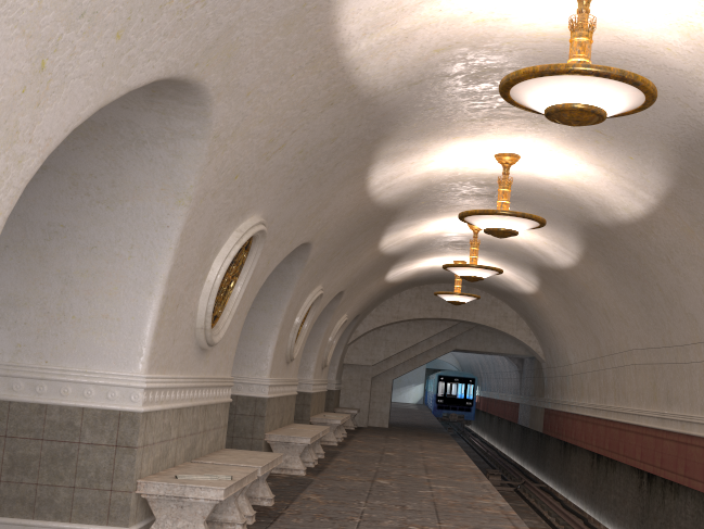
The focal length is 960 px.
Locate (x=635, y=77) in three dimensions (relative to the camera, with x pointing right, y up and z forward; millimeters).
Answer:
(1692, 1117, 5684)

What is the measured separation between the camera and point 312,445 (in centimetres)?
1437

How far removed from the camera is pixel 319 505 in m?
9.82

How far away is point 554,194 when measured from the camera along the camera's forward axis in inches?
488

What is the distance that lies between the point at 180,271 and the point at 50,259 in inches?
34.2

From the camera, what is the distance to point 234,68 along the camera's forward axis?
18.4 ft

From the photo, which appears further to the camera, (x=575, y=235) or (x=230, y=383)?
(x=575, y=235)

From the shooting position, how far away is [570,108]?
19.4ft

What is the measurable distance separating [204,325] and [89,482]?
1.76m

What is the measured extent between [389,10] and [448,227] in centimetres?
998

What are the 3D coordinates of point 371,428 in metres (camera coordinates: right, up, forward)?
(0.53, -4.46, 26.09)

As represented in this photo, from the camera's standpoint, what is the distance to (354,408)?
25603mm

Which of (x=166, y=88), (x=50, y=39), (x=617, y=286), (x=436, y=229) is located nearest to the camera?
(x=50, y=39)

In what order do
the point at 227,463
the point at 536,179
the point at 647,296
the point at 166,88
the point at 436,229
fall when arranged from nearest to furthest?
1. the point at 166,88
2. the point at 227,463
3. the point at 536,179
4. the point at 647,296
5. the point at 436,229

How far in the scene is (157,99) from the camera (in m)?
5.73

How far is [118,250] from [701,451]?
8.20 meters

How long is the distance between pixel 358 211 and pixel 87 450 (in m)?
5.93

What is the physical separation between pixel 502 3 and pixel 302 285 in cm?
677

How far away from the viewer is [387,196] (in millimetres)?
12048

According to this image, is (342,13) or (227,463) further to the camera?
(227,463)

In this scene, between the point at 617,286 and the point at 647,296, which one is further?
the point at 617,286

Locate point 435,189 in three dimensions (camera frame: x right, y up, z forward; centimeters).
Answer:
(110, 98, 1267)

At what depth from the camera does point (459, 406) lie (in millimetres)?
48166
